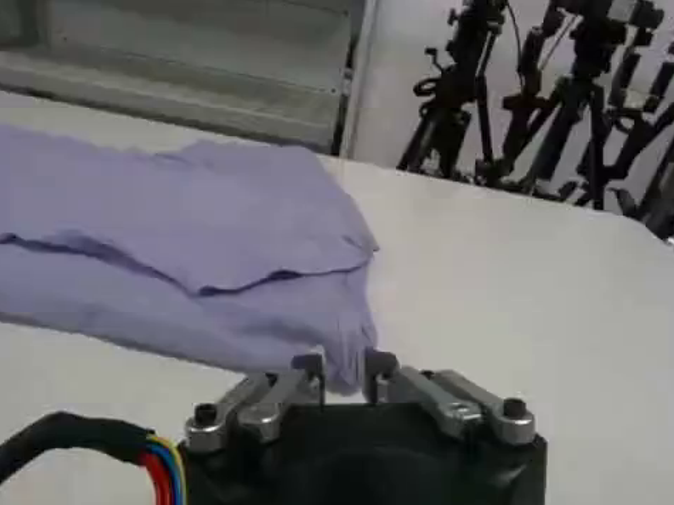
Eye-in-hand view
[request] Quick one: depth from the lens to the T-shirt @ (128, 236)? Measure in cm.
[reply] Its depth is about 37.3cm.
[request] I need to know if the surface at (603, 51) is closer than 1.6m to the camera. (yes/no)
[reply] Yes
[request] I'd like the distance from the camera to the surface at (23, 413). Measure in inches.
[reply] Close to 8.7in.
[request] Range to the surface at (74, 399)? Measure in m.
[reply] Approximately 0.234m.
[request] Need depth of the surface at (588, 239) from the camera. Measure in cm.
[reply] Roughly 54.2cm.
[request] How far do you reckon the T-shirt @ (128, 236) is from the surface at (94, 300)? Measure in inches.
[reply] approx 3.5in
